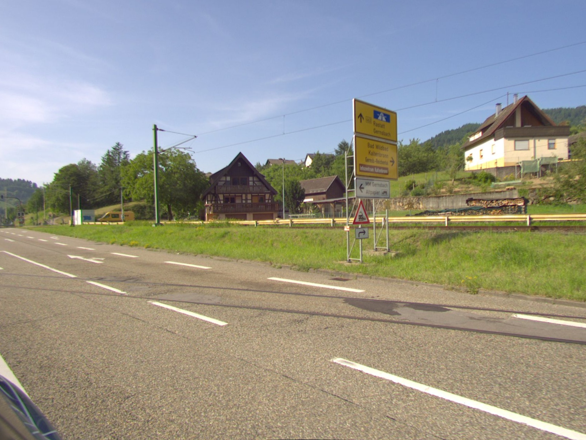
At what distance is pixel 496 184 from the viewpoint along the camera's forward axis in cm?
4013

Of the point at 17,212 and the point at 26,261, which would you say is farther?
the point at 17,212

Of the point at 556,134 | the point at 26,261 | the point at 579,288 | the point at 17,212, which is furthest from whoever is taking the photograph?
the point at 17,212

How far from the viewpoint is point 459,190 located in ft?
138

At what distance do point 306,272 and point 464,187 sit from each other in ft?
126

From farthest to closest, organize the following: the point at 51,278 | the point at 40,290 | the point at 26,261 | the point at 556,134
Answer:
the point at 556,134 > the point at 26,261 > the point at 51,278 > the point at 40,290

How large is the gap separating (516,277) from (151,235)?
850 inches

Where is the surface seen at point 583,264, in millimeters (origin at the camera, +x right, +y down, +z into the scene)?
(6643, 981, 8050)

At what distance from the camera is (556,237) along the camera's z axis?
10.2 meters

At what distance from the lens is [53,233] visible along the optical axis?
38415mm

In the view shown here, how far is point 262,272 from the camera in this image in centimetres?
1094

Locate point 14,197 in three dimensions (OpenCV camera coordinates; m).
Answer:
(-54.00, -4.32, 73.44)

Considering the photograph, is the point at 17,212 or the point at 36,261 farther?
the point at 17,212

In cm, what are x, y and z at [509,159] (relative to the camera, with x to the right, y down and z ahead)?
(2981, -804, 4895)

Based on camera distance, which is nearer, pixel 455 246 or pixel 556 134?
pixel 455 246

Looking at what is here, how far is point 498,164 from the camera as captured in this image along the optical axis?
50.7m

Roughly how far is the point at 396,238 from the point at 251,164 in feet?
130

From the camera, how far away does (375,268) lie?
32.8 feet

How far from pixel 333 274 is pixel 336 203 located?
32.1 metres

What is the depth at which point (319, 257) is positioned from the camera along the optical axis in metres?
12.3

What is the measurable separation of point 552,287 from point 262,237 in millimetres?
11991

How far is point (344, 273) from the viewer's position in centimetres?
1010

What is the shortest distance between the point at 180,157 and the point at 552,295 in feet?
187
